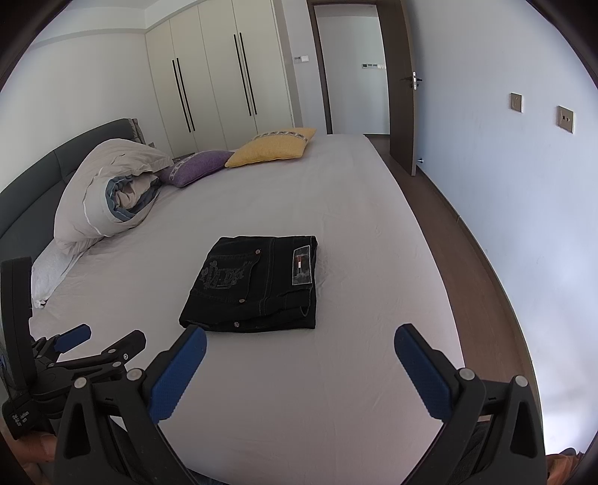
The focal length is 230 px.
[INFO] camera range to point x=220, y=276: 46 cm
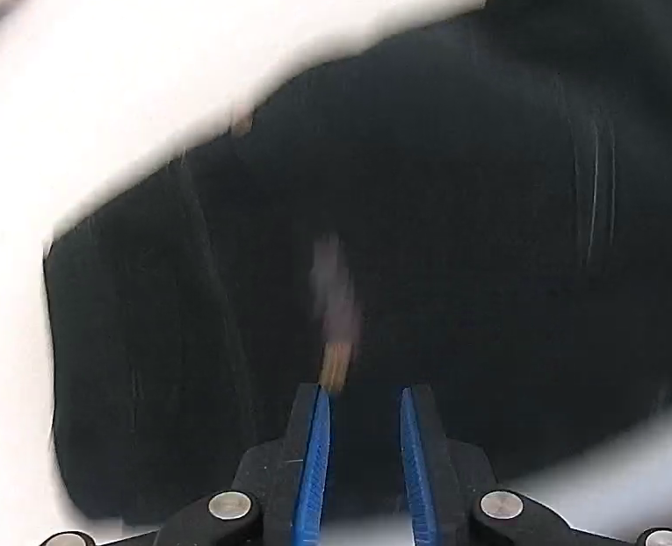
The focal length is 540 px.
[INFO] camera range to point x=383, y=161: 23 cm
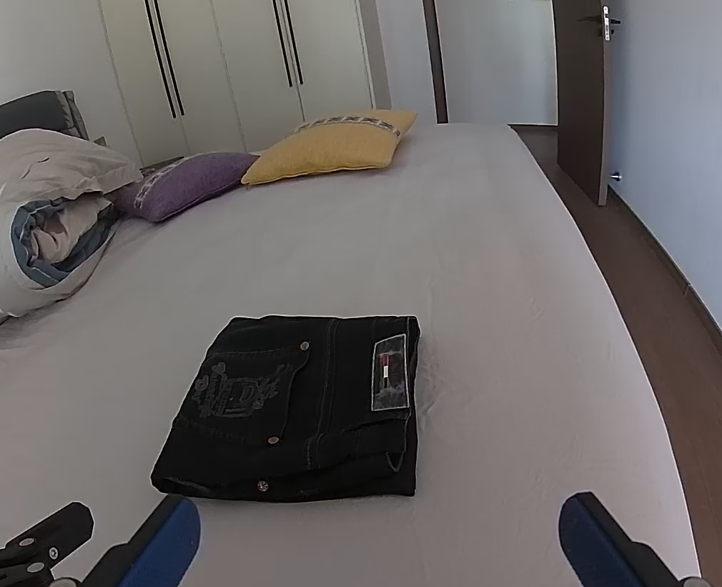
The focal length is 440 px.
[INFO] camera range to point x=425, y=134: 148 cm
